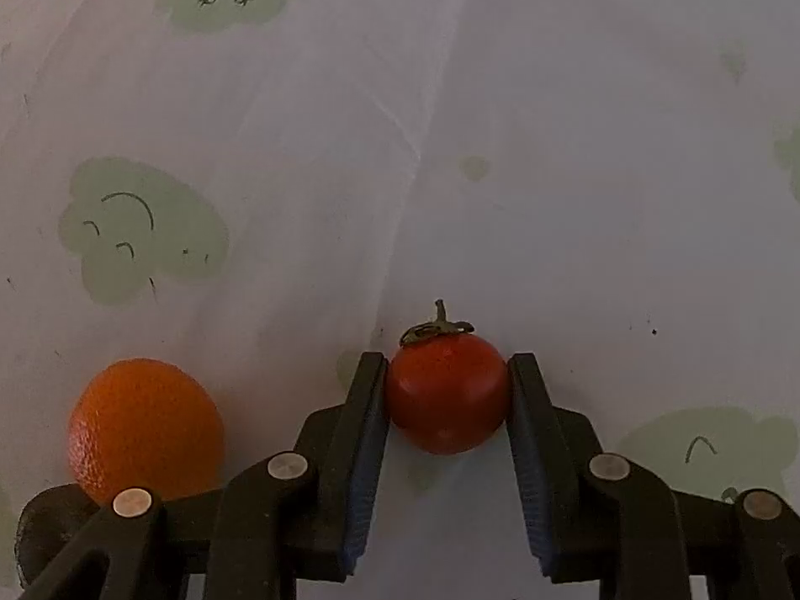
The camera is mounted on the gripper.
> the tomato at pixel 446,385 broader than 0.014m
yes
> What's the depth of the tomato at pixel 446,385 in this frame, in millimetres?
about 106mm
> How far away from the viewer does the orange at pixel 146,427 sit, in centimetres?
about 9.0cm
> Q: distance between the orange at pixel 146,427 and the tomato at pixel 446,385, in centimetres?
about 6.6cm
